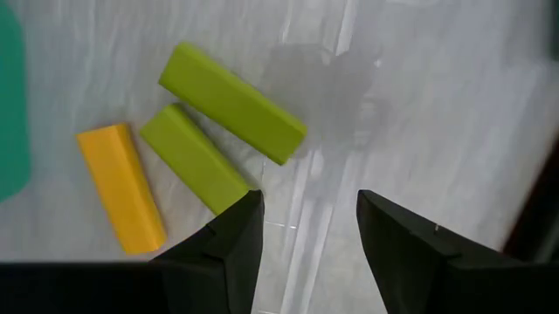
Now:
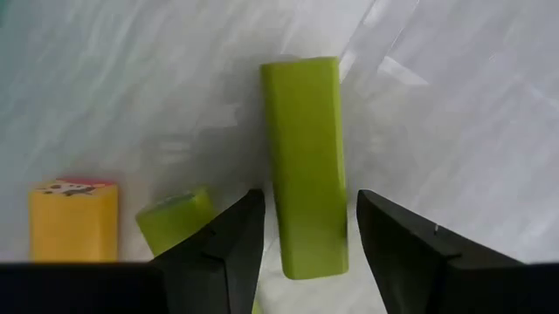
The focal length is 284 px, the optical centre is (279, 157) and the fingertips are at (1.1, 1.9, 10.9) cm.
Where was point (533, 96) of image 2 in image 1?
out of view
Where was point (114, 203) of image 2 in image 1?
[128, 134]
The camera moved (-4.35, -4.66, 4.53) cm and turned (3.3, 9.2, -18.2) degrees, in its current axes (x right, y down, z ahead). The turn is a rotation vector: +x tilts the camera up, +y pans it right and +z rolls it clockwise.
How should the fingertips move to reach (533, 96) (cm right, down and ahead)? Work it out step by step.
Match in image 1: out of view, so can't triangulate
Estimated depth ≈ 11.4 cm
Right of the camera = (x - centre x) · depth / focal length = (533 - 279) · 11.4 / 284 = 10.2 cm
Down from the camera = (y - centre y) · depth / focal length = (96 - 157) · 11.4 / 284 = -2.4 cm
From the fingertips = (right, down, depth) - fingertips = (10.2, -2.4, 11.4) - (1.1, 1.9, 10.9) = (9.1, -4.3, 0.5) cm
Between the fingers? no
